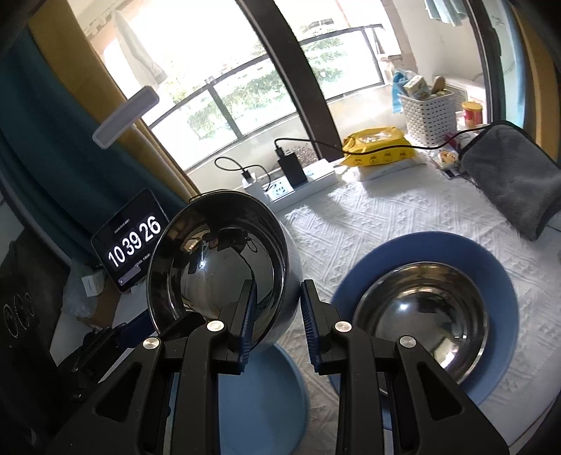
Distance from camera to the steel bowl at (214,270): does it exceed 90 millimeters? yes
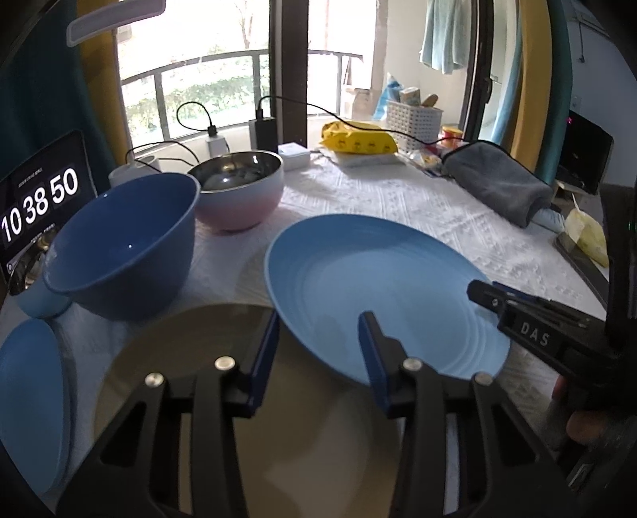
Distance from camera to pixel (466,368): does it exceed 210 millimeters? no
